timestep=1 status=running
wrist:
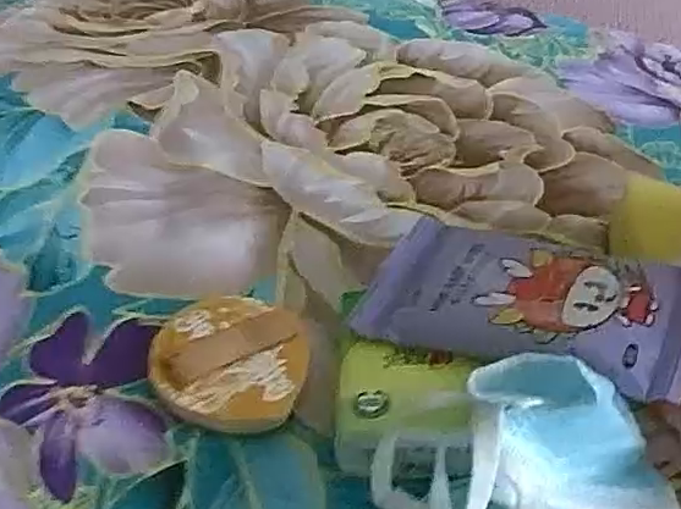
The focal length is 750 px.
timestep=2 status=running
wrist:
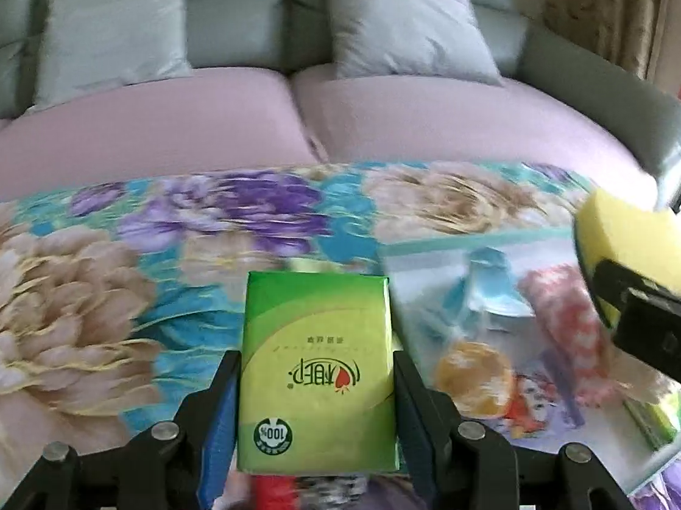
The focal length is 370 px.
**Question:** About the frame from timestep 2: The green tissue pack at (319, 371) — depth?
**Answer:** 4.1 inches

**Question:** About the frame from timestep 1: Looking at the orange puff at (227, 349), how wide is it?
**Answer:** 2.0 inches

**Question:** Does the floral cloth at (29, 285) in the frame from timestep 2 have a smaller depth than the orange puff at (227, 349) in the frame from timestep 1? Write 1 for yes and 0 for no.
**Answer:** 0

